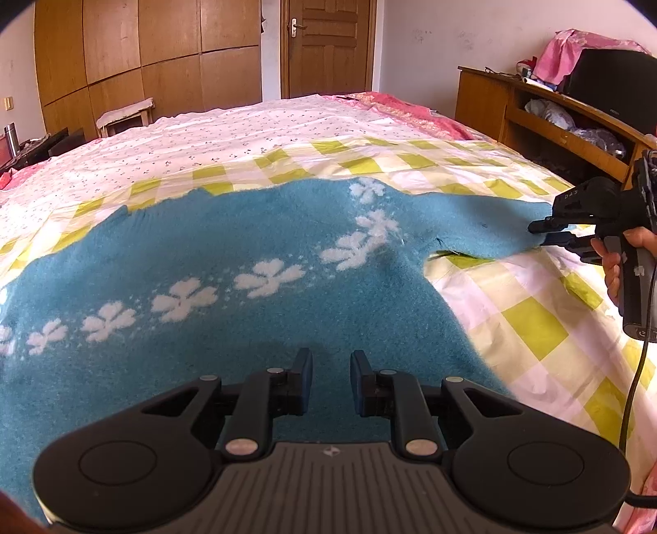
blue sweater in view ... yes
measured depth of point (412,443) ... 6.1 cm
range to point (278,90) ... 229.0 cm
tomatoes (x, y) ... not in this picture
